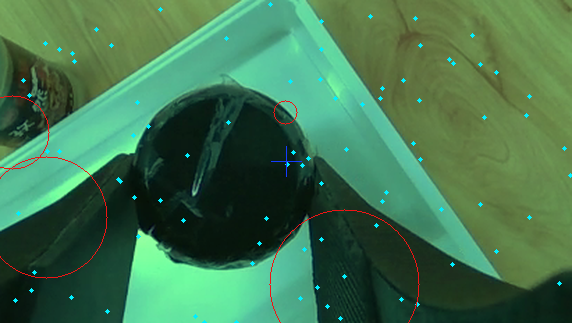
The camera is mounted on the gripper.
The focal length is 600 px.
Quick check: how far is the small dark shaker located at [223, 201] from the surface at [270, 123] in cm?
2.0 centimetres.
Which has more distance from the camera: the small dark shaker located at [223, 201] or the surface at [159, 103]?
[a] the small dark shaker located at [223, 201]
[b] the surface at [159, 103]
[b] the surface at [159, 103]
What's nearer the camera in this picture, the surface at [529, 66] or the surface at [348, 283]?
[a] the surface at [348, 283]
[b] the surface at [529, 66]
[a] the surface at [348, 283]
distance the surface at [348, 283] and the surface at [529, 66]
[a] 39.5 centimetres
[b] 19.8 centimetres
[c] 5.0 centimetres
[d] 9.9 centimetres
[b] 19.8 centimetres
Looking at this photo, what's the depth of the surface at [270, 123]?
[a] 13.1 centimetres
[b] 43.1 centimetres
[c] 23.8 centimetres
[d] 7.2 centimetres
[a] 13.1 centimetres
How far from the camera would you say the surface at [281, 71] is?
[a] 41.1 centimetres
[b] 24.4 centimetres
[b] 24.4 centimetres
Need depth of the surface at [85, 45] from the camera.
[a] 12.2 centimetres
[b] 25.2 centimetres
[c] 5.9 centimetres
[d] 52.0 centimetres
[b] 25.2 centimetres
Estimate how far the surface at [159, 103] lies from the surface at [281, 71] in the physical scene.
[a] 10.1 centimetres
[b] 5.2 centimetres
[b] 5.2 centimetres
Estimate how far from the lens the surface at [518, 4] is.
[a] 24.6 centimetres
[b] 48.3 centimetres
[a] 24.6 centimetres
